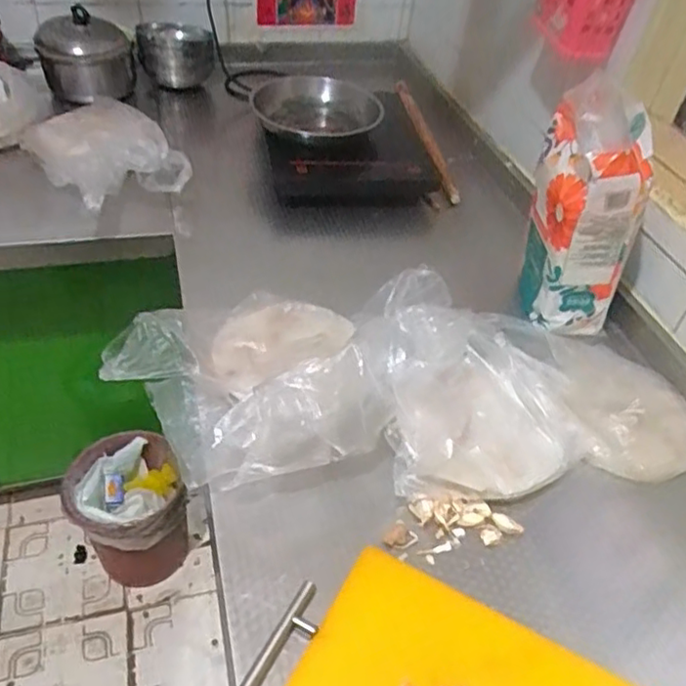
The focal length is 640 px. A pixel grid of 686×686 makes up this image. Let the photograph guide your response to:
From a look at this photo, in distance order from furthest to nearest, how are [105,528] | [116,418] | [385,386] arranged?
[116,418] > [105,528] > [385,386]

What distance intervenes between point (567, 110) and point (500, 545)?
49.4 cm

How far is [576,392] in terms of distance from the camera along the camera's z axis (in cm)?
71.8

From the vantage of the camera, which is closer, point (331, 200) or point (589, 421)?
point (589, 421)

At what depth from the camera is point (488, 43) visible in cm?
118.7

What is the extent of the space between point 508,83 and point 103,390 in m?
0.938

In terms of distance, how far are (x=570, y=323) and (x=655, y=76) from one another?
1.049 ft

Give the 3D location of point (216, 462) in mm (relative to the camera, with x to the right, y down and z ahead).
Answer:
(-124, 117, 629)

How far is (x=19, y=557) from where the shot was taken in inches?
53.42

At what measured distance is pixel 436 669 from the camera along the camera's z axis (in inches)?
20.63

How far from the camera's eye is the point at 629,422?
2.346 feet

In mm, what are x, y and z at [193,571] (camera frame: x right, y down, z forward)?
(-314, 481, 1356)

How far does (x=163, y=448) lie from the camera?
128.6cm

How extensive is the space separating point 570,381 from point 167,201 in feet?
2.182

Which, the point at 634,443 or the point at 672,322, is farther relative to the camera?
the point at 672,322

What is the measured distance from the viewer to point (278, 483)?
650 millimetres

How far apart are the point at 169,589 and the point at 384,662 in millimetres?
921

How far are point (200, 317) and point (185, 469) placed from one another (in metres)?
0.196

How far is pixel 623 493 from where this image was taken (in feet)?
2.260

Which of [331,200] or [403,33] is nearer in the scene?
[331,200]

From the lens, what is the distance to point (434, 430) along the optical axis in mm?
643

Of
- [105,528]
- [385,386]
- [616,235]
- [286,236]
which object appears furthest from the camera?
[105,528]

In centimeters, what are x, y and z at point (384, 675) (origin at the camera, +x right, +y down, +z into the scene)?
(3.4, 26.8, 51.9)
